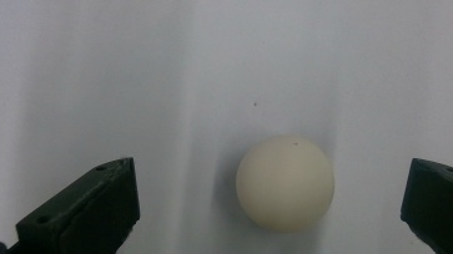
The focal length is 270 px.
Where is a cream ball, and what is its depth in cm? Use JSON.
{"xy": [285, 183], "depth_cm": 9.9}
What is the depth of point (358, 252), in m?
0.139
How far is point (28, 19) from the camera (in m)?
0.138
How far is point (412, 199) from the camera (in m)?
0.075
